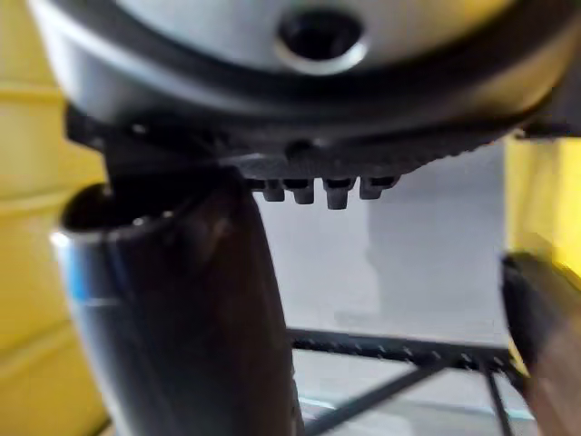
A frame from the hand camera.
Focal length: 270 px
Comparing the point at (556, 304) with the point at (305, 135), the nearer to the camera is the point at (305, 135).
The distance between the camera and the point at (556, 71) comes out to 58 millimetres.
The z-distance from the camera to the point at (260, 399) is 71 millimetres.
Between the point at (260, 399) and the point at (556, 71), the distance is 103 millimetres.
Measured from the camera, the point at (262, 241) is 70 millimetres away.
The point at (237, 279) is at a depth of 61 millimetres.
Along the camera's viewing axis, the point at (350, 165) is 69 millimetres out.
